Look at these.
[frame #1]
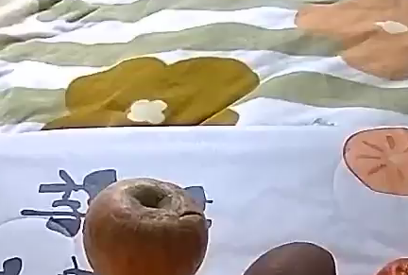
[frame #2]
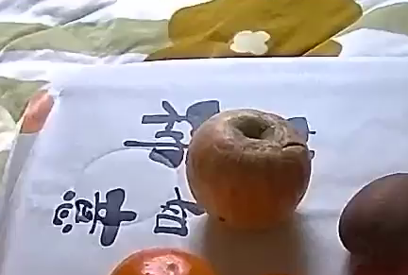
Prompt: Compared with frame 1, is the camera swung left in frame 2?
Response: yes

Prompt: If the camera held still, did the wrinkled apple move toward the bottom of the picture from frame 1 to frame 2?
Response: no

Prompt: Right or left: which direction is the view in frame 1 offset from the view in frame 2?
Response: right

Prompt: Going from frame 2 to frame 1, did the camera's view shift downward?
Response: no

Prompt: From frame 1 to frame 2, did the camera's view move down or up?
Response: down

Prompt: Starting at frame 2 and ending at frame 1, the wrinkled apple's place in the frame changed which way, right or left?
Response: left

